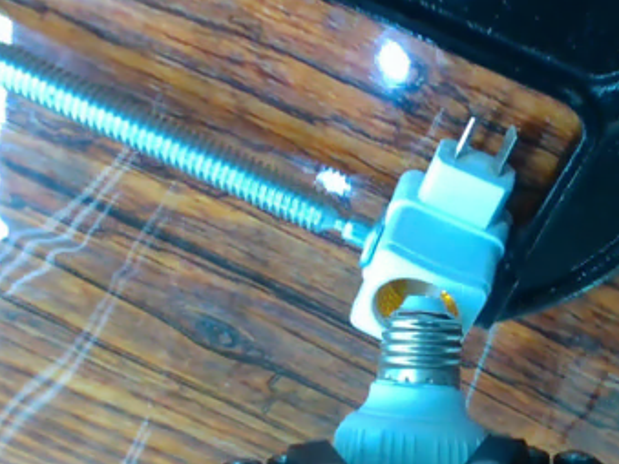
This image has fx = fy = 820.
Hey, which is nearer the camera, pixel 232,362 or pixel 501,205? That would be pixel 501,205.
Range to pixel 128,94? Somewhere near 31.7 centimeters.
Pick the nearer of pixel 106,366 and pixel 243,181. Pixel 243,181.
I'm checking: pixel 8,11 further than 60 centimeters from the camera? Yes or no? no
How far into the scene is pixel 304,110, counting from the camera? 29.0 centimeters or so.
